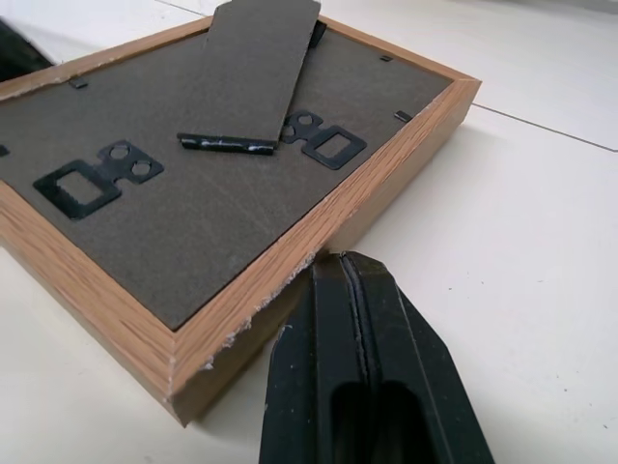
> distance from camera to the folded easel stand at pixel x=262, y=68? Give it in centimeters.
Roughly 14.4 centimeters
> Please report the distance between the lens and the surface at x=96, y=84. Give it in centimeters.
Roughly 13.5 centimeters
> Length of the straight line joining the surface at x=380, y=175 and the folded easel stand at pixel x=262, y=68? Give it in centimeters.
Roughly 6.7 centimeters
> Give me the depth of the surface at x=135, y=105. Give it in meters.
Roughly 0.129 meters
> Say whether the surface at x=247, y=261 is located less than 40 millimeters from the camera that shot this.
Nope
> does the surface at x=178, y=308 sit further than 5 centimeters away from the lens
Yep
